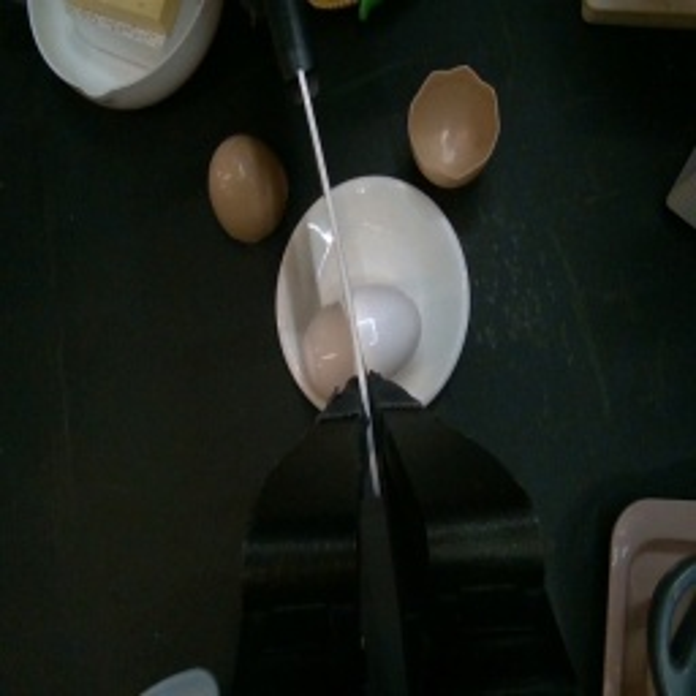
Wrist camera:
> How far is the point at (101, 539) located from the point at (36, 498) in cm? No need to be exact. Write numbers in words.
Five centimetres
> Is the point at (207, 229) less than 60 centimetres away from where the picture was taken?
Yes
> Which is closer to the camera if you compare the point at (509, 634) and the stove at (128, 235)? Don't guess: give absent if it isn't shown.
absent
